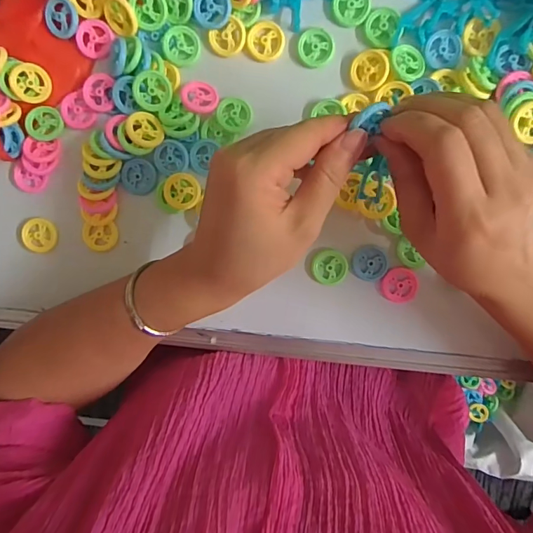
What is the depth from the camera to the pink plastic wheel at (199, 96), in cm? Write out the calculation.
Opposite edges: (180, 97), (219, 97)
Actual size across the line of sight ≈ 3.1 cm
Size in the image = 219 - 180 = 39 px
Focal length ≈ 430 px
Depth = focal length * actual size / size in the image = 430 * 3.1 / 39 = 34.2 cm
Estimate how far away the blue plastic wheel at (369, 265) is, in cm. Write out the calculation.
Opposite edges: (350, 263), (387, 263)
Actual size across the line of sight ≈ 3.1 cm
Size in the image = 387 - 350 = 37 px
Depth = focal length * actual size / size in the image = 430 * 3.1 / 37 = 36.0 cm
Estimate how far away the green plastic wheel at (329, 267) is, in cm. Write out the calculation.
Opposite edges: (309, 267), (348, 267)
Actual size across the line of sight ≈ 3.2 cm
Size in the image = 348 - 309 = 39 px
Depth = focal length * actual size / size in the image = 430 * 3.2 / 39 = 35.3 cm
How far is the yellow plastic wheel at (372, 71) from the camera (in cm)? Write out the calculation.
Opposite edges: (369, 49), (369, 92)
Actual size across the line of sight ≈ 3.4 cm
Size in the image = 92 - 49 = 43 px
Depth = focal length * actual size / size in the image = 430 * 3.4 / 43 = 34.0 cm
